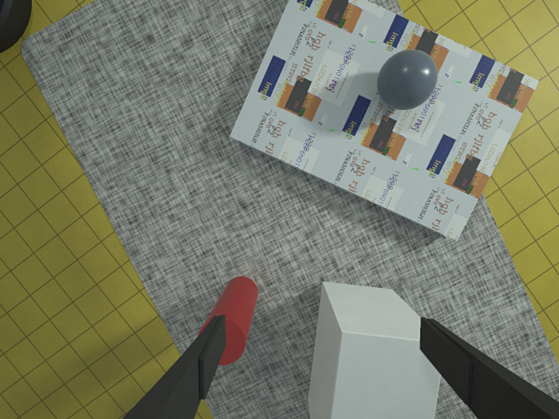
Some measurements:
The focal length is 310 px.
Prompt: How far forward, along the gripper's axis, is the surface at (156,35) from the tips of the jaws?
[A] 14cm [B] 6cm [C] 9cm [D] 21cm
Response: A

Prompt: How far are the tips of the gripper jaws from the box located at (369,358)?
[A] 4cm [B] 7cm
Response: B

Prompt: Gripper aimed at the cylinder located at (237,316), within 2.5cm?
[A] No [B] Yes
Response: A

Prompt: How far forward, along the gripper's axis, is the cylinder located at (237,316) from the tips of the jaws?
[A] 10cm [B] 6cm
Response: B

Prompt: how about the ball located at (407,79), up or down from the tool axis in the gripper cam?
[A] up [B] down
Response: A

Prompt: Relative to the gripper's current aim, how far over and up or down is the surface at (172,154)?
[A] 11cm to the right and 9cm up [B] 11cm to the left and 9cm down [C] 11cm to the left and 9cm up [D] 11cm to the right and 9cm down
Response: C

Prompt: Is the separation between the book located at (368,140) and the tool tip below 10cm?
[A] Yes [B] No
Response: B

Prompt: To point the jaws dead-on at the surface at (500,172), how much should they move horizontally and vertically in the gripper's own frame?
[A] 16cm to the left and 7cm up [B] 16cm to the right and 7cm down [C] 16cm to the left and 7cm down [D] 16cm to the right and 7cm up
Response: D

